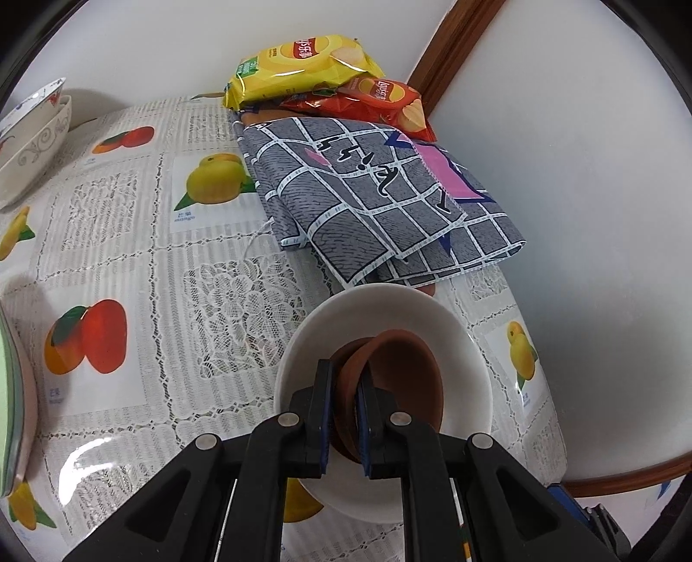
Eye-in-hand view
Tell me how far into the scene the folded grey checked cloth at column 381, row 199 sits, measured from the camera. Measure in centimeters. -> 21.6 cm
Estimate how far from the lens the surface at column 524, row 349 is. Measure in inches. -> 9.1 in
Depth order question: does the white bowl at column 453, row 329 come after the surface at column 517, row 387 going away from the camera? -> no
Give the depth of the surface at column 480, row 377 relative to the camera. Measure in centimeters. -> 13.9 cm
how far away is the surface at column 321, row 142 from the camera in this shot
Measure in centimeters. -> 21.1 cm
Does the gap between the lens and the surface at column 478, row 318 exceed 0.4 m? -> no
